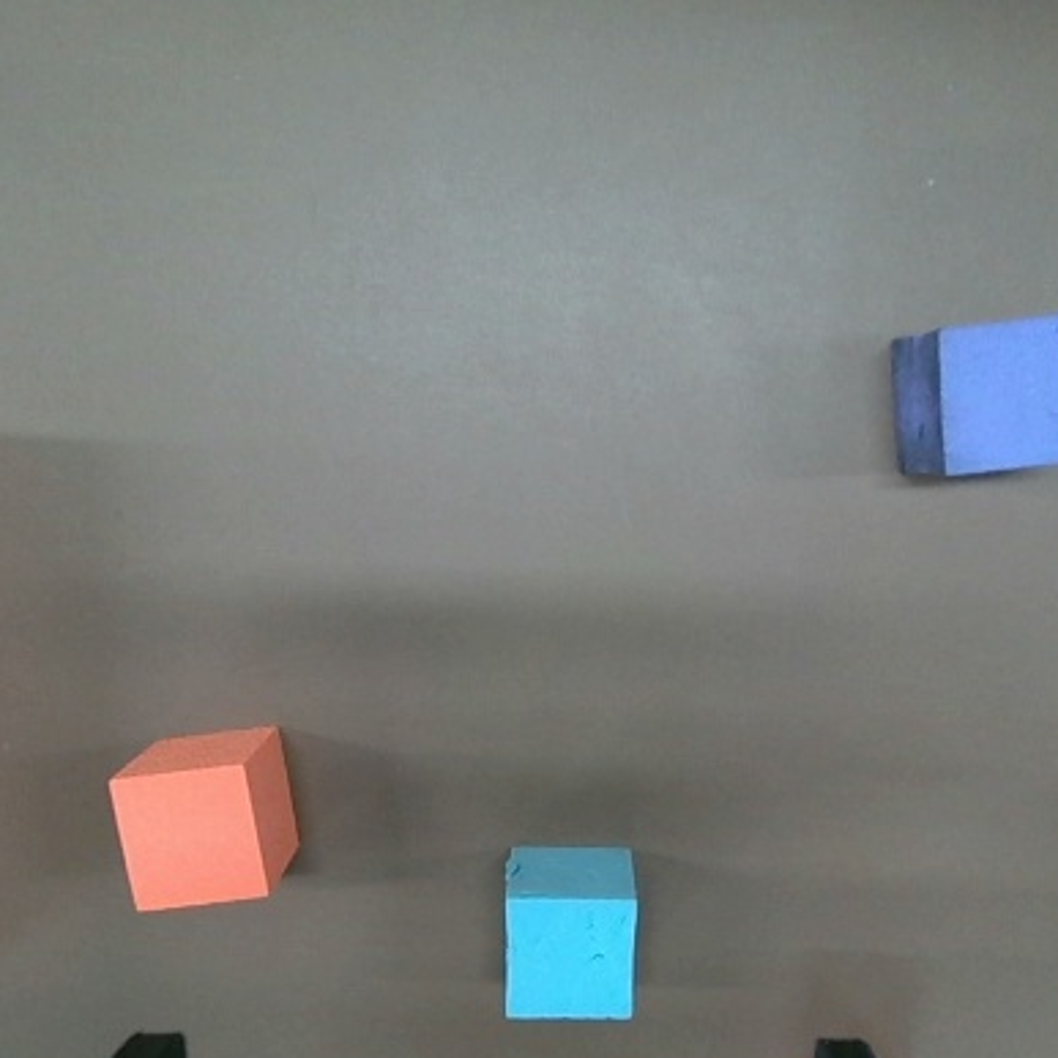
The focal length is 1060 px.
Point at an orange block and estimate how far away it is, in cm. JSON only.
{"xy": [200, 802], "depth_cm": 45.5}
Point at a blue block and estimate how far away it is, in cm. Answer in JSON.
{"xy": [991, 392], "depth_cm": 42.4}
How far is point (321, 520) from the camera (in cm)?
49.0
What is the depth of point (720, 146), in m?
0.458
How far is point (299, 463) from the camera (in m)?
0.484
